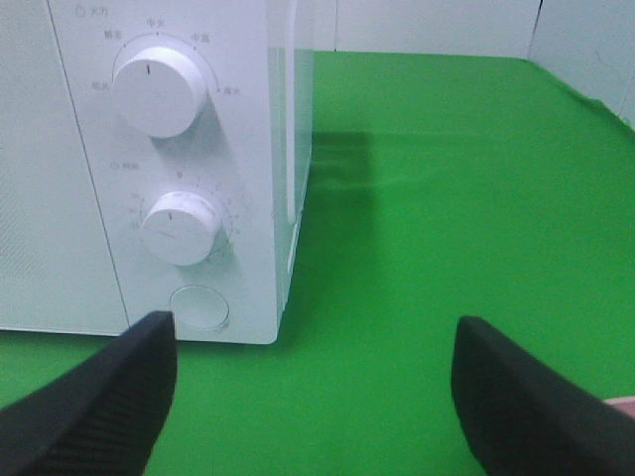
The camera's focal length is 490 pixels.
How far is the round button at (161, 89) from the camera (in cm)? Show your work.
Actual size ≈ 3.9 cm
Endpoints: (128, 122), (191, 60)
Apparent size = sqrt((191 - 128)^2 + (122 - 60)^2) = 88 px
Depth = focal length * actual size / apparent size = 490 * 3.9 / 88 = 21.7 cm
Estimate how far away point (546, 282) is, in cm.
39.4
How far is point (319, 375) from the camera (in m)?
0.306
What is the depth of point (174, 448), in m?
0.263
